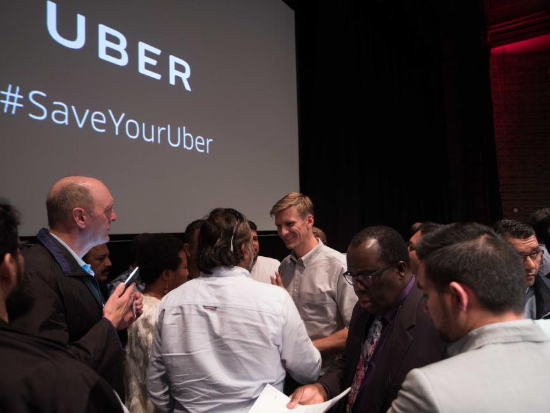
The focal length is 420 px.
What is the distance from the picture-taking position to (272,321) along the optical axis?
5.20ft

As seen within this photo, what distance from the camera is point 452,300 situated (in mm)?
1031

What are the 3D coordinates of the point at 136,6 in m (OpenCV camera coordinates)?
(-1.12, -1.60, 3.32)

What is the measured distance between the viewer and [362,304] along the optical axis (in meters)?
1.63

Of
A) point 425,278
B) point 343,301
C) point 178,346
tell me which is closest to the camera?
point 425,278

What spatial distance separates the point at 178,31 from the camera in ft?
12.2

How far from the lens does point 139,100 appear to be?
333 cm

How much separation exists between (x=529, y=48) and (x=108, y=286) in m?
8.66

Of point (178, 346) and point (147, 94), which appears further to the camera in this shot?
point (147, 94)

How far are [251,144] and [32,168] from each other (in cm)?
235

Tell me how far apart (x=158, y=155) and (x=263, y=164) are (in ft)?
4.90

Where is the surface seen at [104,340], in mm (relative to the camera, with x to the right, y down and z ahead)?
(-653, 511, 1575)

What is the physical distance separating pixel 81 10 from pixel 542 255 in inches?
160

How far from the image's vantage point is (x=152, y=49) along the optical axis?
347 cm

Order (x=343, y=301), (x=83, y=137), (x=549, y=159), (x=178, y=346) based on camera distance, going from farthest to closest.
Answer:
1. (x=549, y=159)
2. (x=83, y=137)
3. (x=343, y=301)
4. (x=178, y=346)

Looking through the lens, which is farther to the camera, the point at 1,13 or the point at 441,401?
the point at 1,13

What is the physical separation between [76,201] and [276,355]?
1094 millimetres

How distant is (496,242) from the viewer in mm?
1060

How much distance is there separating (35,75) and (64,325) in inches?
72.2

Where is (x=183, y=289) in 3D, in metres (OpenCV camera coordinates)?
(-0.37, 0.33, 1.66)

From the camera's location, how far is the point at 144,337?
6.28 ft

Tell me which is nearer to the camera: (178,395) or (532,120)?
(178,395)

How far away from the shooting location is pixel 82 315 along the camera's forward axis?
1643 mm
